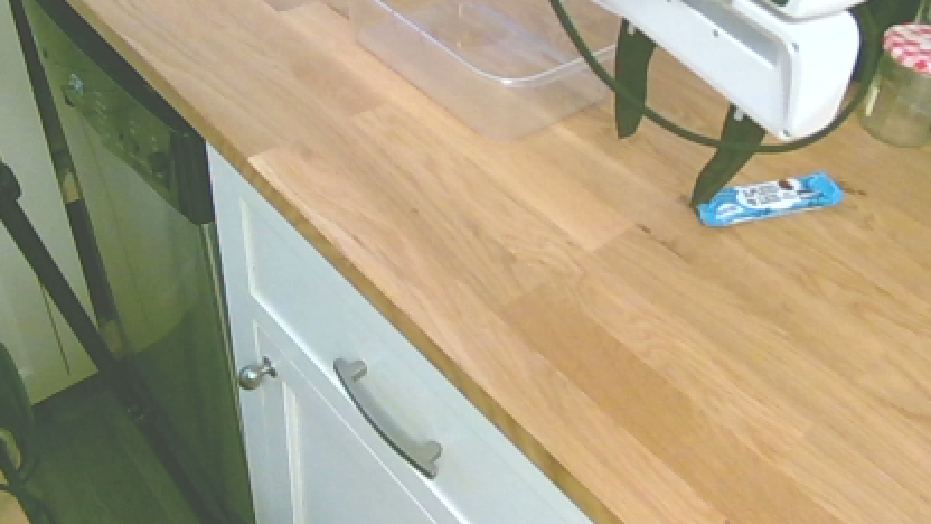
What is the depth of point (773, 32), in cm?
50.1
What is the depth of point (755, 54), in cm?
51.3
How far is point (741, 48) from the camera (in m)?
0.521
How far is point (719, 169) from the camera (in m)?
0.575
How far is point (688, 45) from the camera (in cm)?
55.9
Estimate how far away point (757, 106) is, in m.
0.522
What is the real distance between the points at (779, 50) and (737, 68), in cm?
3.3
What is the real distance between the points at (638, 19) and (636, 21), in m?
0.004
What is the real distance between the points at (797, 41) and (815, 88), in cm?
3.0
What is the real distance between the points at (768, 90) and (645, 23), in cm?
11.0
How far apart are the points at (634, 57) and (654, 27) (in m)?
0.041
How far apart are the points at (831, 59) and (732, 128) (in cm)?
8.8
